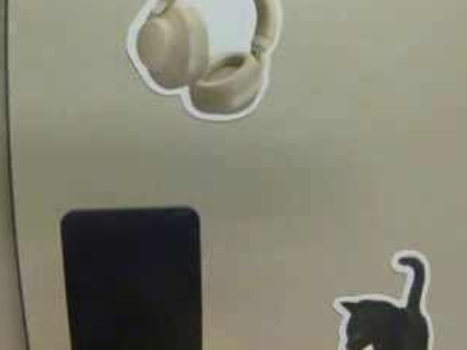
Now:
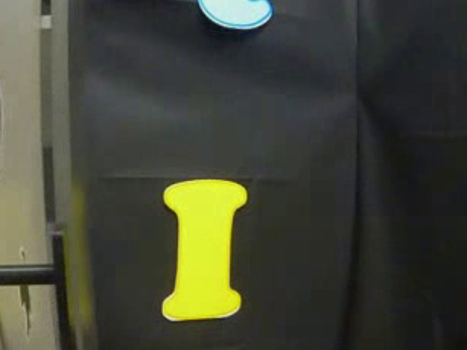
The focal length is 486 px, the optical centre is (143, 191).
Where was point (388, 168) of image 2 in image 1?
out of view
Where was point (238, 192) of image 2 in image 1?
hidden
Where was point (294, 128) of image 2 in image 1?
hidden
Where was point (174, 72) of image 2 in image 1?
hidden
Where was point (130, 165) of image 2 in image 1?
hidden
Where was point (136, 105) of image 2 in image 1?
hidden
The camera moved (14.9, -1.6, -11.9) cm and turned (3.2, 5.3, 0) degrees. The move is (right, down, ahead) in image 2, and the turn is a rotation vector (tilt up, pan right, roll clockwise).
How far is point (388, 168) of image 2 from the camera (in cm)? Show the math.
Match in image 1: out of view, so can't triangulate
Depth: about 85.2 cm
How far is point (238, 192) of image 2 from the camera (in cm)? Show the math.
Match in image 1: hidden, so can't triangulate
Depth: about 90.1 cm
